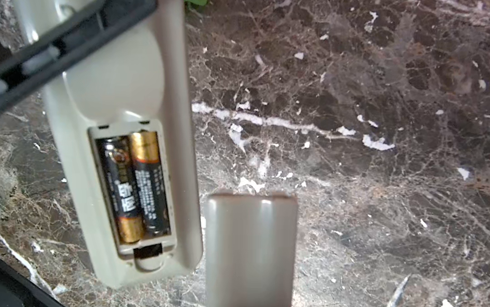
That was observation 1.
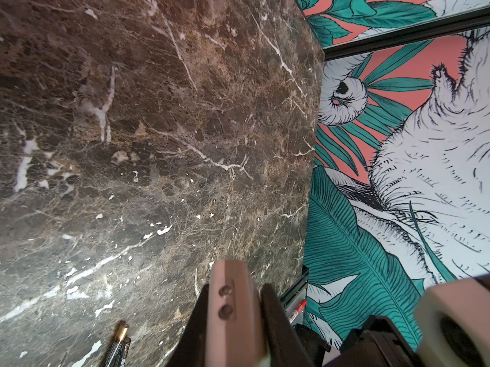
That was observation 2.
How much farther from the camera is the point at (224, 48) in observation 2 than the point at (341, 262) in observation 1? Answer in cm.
9.1 centimeters.
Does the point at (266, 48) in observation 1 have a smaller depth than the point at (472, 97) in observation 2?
Yes.
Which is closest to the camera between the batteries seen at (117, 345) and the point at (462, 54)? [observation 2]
The batteries seen at (117, 345).
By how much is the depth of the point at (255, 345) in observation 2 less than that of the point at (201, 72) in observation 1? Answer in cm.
17.7 centimeters.
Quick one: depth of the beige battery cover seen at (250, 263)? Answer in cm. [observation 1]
8.5 centimeters.
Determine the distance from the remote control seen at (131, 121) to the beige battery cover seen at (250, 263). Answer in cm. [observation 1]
6.0 centimeters.
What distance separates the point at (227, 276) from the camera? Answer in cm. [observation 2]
8.4 centimeters.
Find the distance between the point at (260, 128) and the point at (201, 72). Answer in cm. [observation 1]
6.1 centimeters.
